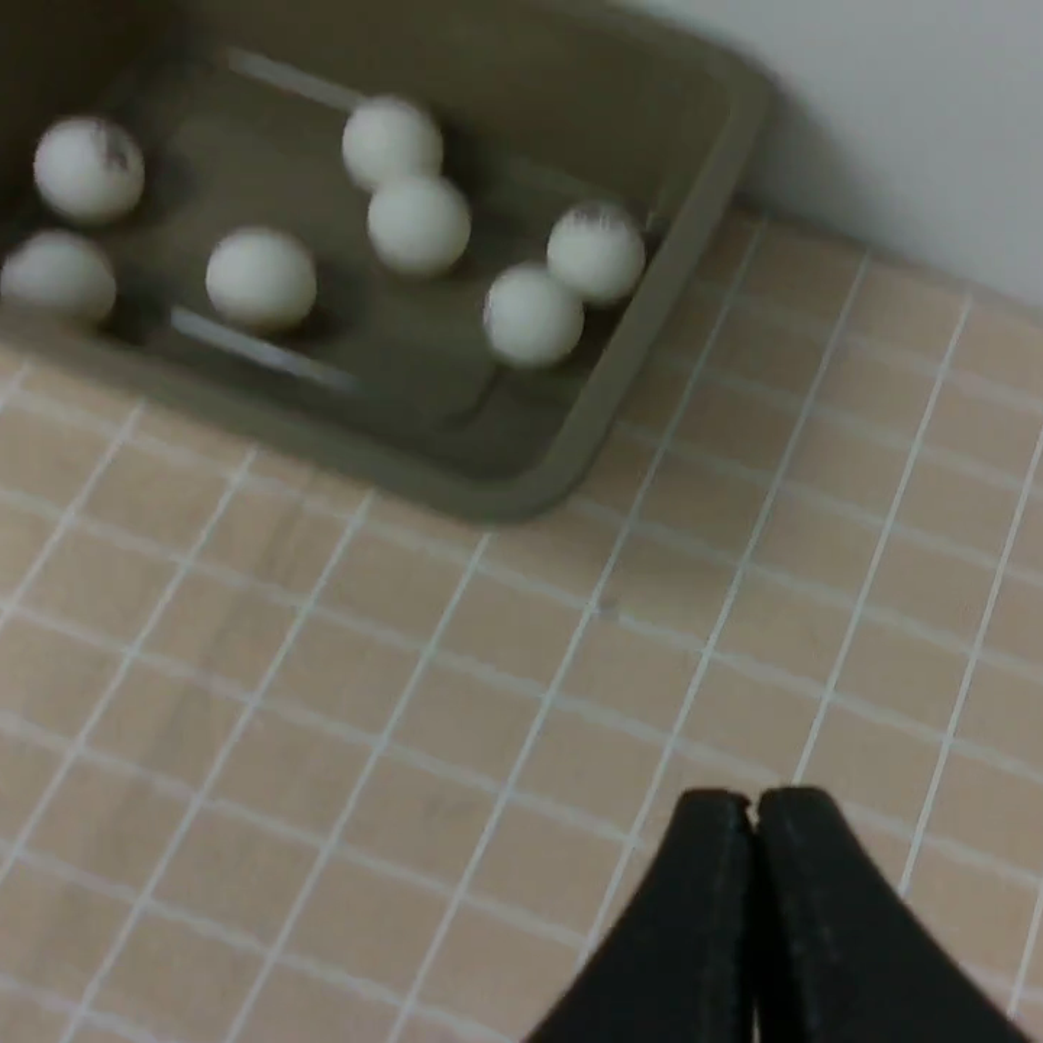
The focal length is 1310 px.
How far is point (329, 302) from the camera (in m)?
0.533
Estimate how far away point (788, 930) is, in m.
0.091
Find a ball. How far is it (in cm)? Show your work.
Location: (91, 164)
Edge pixels: (89, 118), (89, 225)
Span in the image = 225 - 118 = 107 px
Actual span ~ 4.1 cm
Depth = focal length * actual span / span in the image = 1310 * 4.1 / 107 = 50.2 cm
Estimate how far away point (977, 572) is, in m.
0.517
